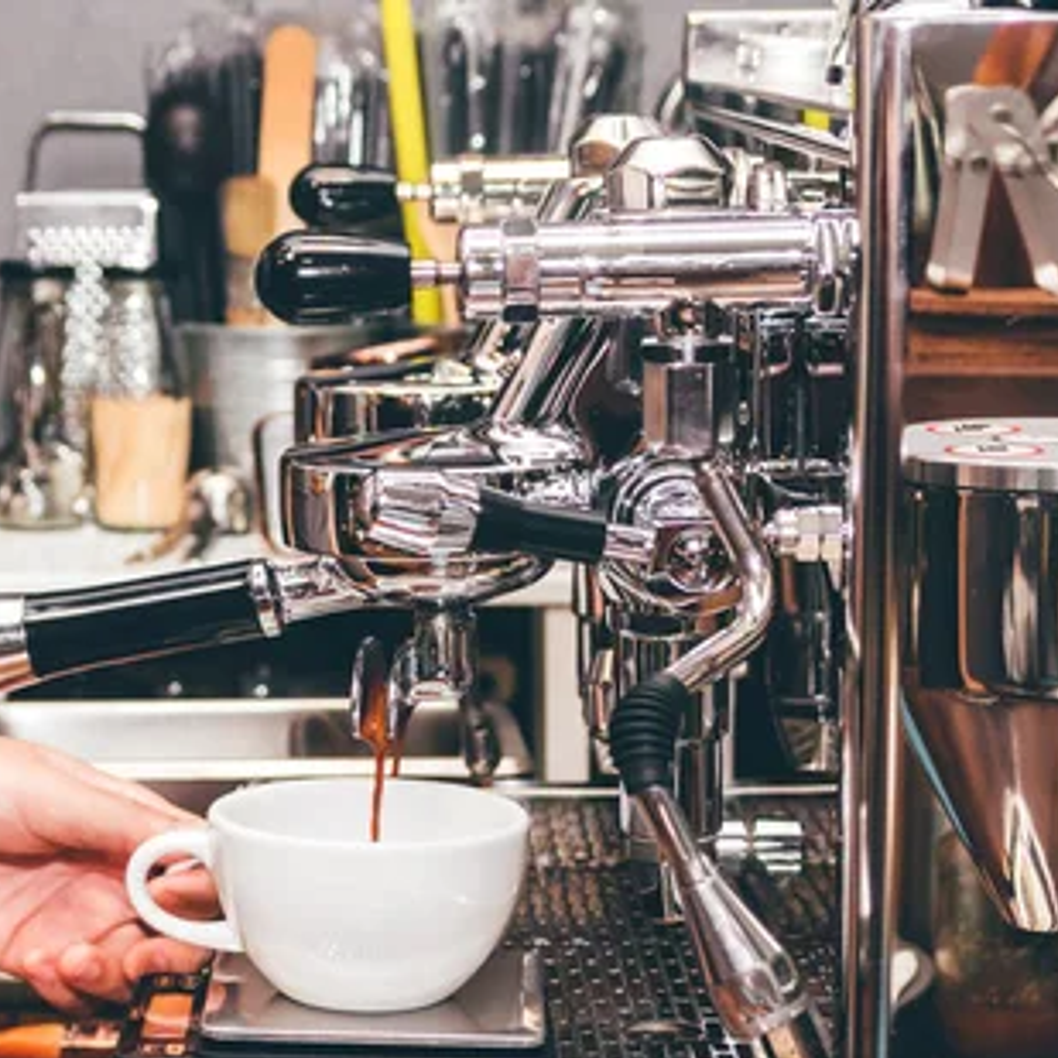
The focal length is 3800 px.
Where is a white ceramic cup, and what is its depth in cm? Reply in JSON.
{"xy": [350, 888], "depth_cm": 122.4}
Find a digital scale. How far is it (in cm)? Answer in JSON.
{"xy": [344, 1046], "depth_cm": 121.9}
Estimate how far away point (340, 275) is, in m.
1.147
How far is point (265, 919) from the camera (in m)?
1.249
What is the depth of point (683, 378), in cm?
114.7
